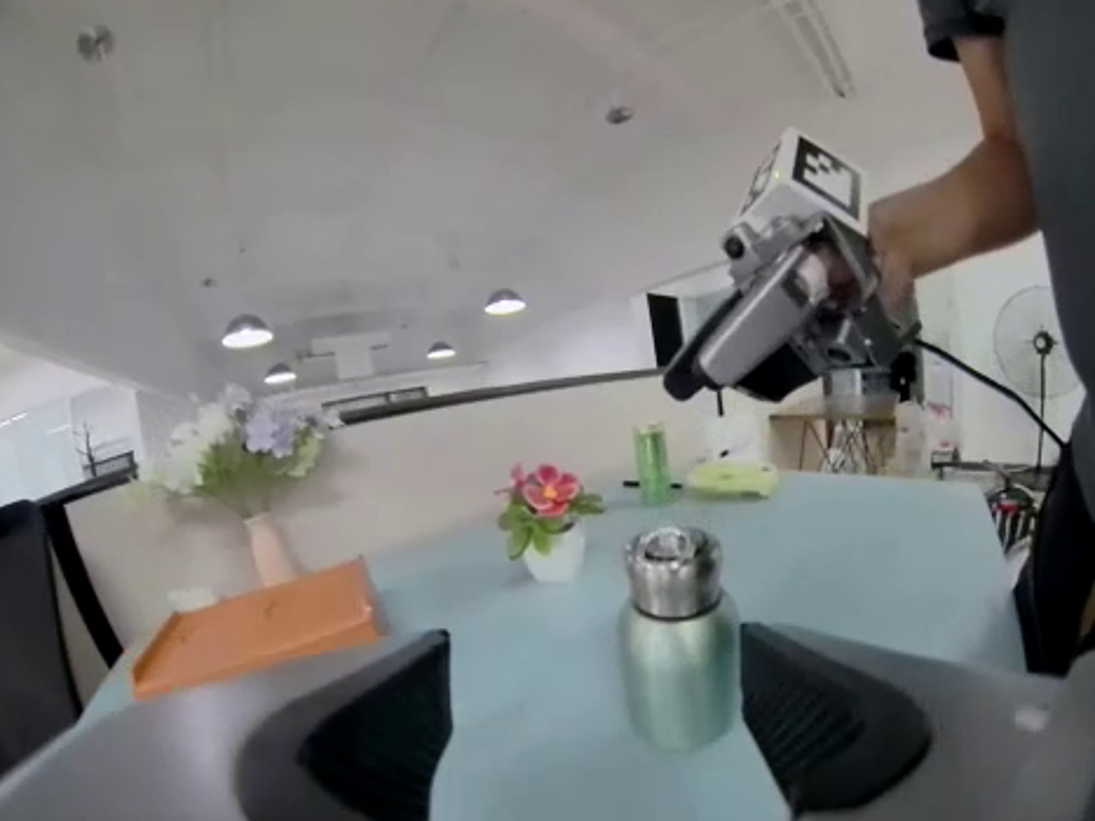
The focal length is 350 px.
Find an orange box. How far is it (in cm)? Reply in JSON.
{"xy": [327, 611], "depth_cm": 25.8}
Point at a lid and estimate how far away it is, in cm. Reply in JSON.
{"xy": [669, 564], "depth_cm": 16.6}
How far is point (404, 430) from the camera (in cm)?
61.8
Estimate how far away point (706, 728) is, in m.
0.17
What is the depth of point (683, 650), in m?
0.17
